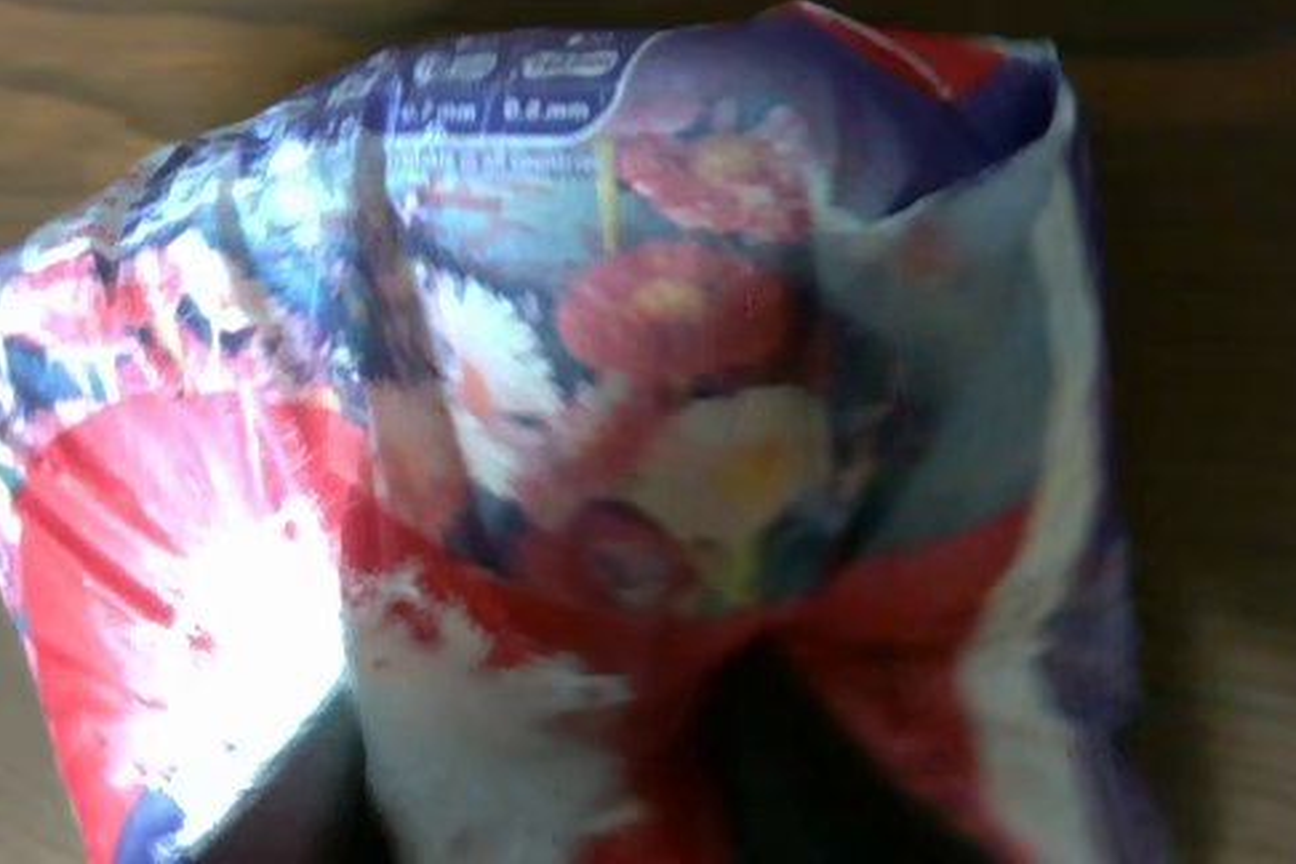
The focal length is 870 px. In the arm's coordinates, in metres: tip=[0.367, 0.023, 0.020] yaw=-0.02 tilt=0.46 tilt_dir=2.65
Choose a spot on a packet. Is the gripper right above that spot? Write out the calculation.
Packet: pixel (606, 412)
Where the gripper would land: (639, 571)
Error right in the image ~ 0.013 m, after correcting for the viewing angle (in raw pixels, the point is left of the landing spot)
Error up in the image ~ 0.038 m
Image right, in the arm's axes = (cos(yaw), sin(yaw)) = (cos(-0.02), sin(-0.02)) = (1.000, -0.020)
Image up, in the arm's axes = (-sin(yaw), cos(yaw)) = (0.020, 1.000)
Move = error right * image right + error up * image up = 0.013 * (1.000, -0.020) + 0.038 * (0.020, 1.000) = (0.014, 0.038) m
Target = tip + move = (0.367, 0.023) + (0.014, 0.038) = (0.381, 0.061) m
Length of the move = sqrt(0.014**2 + 0.038**2) = 0.040 m
Lined up (within 0.02 m)? 0.040 >= 0.02, so no
